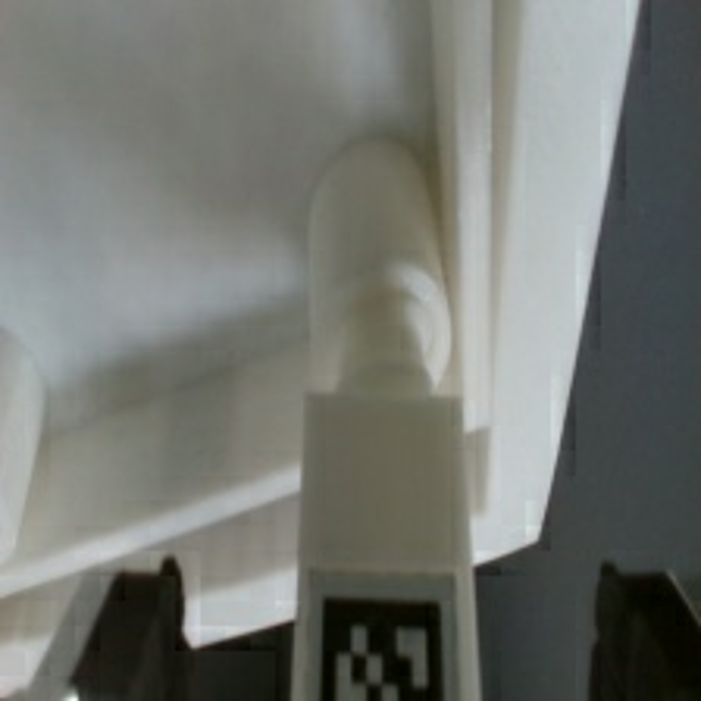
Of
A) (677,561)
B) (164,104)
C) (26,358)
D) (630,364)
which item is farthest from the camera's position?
(677,561)

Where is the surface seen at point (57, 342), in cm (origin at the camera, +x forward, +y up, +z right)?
(14.1, 0.0, -8.4)

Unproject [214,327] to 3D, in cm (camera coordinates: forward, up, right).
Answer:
(14.5, 0.3, -4.1)

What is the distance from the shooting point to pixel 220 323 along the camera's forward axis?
145 mm

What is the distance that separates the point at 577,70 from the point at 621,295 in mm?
89

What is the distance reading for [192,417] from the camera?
147 millimetres

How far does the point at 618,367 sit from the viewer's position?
18.0cm

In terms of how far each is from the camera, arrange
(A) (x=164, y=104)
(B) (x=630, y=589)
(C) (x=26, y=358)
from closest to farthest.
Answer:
(B) (x=630, y=589) < (A) (x=164, y=104) < (C) (x=26, y=358)

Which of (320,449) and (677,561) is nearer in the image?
(320,449)

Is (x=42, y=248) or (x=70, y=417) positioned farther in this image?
(x=70, y=417)

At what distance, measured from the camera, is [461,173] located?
0.101 meters

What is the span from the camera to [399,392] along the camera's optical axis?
9.7 cm

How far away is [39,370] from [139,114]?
0.201 feet

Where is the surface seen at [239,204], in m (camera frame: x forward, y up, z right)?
(0.127, 0.020, -0.030)

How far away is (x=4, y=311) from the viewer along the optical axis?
0.134 meters

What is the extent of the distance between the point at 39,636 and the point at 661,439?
9.26 inches

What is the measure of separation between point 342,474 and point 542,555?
179 millimetres

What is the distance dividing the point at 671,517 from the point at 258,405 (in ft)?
0.669

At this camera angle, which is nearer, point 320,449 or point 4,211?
point 320,449

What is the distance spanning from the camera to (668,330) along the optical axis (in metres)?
0.174

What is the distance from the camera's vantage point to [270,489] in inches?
5.34

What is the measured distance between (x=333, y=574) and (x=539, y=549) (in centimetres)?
17.7

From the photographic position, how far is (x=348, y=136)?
123 mm
